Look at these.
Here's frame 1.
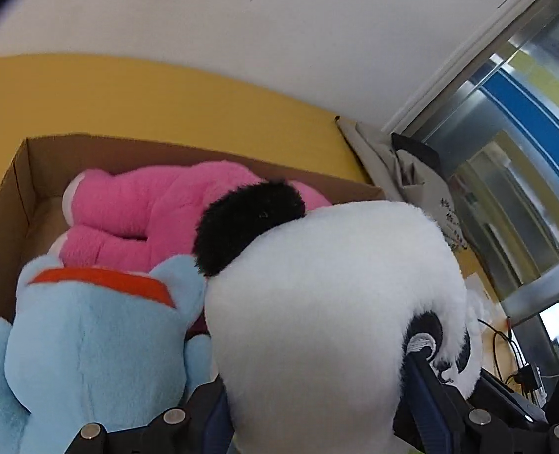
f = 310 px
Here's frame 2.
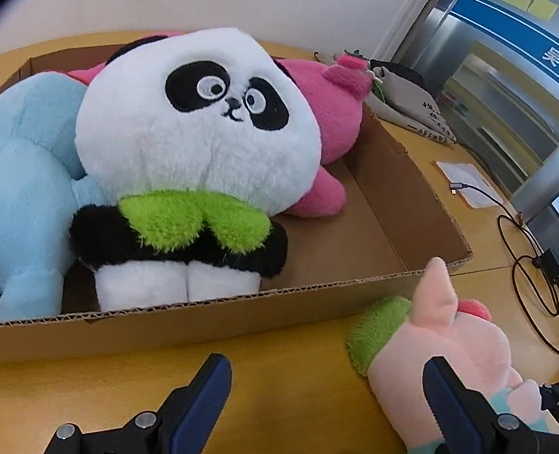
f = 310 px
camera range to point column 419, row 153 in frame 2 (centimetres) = 51.0
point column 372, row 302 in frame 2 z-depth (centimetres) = 20.7
